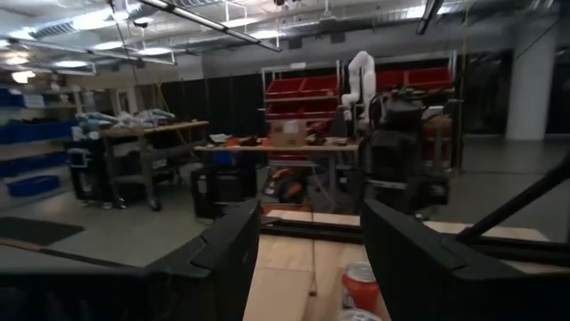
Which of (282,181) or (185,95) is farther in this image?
(185,95)

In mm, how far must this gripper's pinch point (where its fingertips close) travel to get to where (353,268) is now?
355

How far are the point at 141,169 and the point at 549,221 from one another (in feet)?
14.07

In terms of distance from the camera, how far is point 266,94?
14.308ft

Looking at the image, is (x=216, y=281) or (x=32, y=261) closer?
(x=216, y=281)

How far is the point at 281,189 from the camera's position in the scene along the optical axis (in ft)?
7.72

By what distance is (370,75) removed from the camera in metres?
2.47

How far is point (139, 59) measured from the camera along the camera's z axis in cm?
500.0

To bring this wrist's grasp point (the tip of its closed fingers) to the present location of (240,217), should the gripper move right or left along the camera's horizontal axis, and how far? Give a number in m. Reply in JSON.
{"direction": "left", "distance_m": 0.024}

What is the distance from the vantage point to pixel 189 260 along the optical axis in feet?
0.20

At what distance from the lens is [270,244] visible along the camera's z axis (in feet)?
2.54

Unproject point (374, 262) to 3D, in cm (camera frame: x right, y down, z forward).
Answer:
(2.9, 3.3, 9.4)

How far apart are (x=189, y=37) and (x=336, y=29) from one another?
8.271 ft

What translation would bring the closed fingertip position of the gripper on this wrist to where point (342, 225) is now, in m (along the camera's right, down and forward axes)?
(0.150, 0.159, 0.721)

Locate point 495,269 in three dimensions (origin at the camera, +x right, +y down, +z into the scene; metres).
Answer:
(0.043, 0.022, 0.058)

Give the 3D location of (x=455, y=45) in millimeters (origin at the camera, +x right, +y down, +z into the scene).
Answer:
(2566, -1782, 4346)

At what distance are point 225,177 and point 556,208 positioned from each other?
3.37m

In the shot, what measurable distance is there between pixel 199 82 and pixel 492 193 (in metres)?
4.39

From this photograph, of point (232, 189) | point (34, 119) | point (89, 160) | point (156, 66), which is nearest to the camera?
point (232, 189)

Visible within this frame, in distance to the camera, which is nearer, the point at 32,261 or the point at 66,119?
the point at 32,261

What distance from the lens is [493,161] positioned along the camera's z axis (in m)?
4.09

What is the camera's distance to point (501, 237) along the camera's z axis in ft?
2.30

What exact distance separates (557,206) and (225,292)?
3.98 m

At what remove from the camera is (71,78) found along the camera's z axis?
4.79 metres

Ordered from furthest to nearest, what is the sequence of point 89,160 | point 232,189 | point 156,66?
point 156,66
point 89,160
point 232,189

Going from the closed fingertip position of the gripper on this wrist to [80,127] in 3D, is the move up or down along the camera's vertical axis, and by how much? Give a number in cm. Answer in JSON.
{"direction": "up", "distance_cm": 43.2}

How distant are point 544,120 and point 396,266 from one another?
5.67 metres
